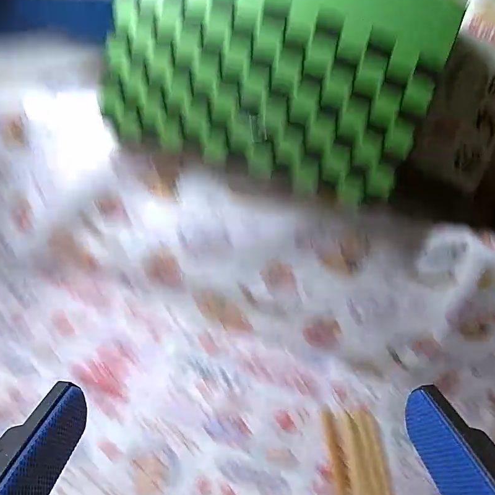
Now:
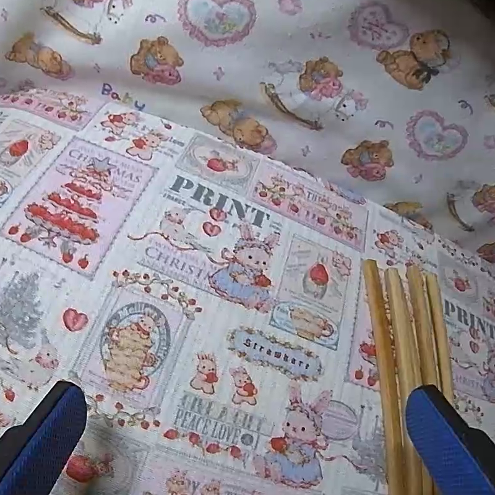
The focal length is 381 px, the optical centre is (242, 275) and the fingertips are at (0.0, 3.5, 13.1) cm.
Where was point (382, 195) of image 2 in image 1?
[335, 358]
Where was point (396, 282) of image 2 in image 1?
[348, 422]
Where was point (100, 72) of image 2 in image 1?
[121, 270]
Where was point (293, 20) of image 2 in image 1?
[255, 235]
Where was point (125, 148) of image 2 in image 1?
[142, 330]
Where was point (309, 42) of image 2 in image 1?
[267, 250]
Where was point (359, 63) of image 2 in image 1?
[304, 263]
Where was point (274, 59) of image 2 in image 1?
[244, 264]
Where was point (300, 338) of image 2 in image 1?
[271, 465]
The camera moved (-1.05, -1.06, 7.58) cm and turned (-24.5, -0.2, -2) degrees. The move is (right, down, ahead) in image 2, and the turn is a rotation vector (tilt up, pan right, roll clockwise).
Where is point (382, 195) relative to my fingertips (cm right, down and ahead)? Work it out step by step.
Same point in image 1: (335, 358)
Lens distortion: too large to triangulate
Depth by eye ≈ 23.2 cm
Right of the camera ≈ 9.1 cm
Down from the camera ≈ -5.2 cm
From the fingertips = (right, down, depth) − fingertips = (9.1, -5.2, 23.2) − (0.0, 3.5, 13.1) = (9.1, -8.7, 10.1) cm
Between the fingers? no
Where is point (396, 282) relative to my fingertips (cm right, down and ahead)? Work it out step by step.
Same point in image 1: (348, 422)
Lens distortion: large, but it has little effect on this depth
Corrected for the turn = (348, 422) rotated by (24.5, 0.2, 2) degrees = (340, 256)
Disparity in x = 340 − 396 = -56 px
Pixels from centre = 340 − 242 = 98 px
Depth = (focal length × move right − pixels from centre × move ahead) / disparity = (381 × (-1.05) − 98 × 7.58) / (-56) = (-400.05 − 742.84) / (-56) = -1142.89 / (-56) = 20.4 cm
Right of the camera ≈ 8.7 cm
Down from the camera ≈ 0.4 cm
From the fingertips = (right, down, depth) − fingertips = (8.7, 0.4, 20.4) − (0.0, 3.5, 13.1) = (8.7, -3.1, 7.3) cm
Between the fingers? no
